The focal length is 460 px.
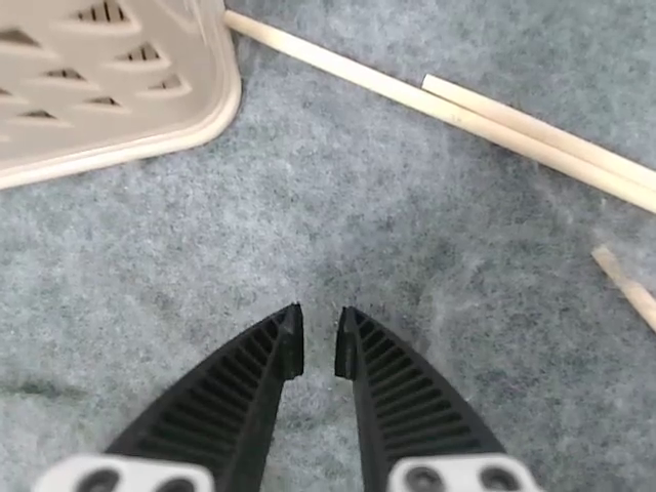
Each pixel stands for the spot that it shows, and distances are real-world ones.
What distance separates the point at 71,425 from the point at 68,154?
0.268 ft

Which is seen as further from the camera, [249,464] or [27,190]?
[27,190]

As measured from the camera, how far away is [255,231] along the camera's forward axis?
144mm

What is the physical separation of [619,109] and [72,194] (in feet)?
0.562

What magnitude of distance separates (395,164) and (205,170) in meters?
0.059

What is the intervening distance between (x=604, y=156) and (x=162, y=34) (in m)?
0.125

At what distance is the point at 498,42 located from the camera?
0.473 ft

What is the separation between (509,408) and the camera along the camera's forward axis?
13.8cm

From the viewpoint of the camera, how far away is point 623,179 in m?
0.139

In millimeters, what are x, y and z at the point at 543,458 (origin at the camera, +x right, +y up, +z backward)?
(61, -63, -137)

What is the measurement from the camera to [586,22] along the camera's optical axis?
5.68 inches

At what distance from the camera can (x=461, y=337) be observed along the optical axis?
0.457ft

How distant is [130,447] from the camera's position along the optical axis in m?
0.076

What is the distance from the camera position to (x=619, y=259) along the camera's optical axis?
0.458 ft

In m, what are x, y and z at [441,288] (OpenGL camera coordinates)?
(0.031, -0.013, -0.141)

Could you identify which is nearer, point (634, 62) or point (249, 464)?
point (249, 464)

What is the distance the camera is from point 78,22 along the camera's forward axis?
0.258ft

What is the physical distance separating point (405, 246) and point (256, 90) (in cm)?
6.8

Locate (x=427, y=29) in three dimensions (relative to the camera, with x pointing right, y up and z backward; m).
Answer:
(0.028, 0.068, -0.145)

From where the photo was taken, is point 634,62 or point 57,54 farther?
point 634,62

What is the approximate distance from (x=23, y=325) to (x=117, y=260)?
35 mm
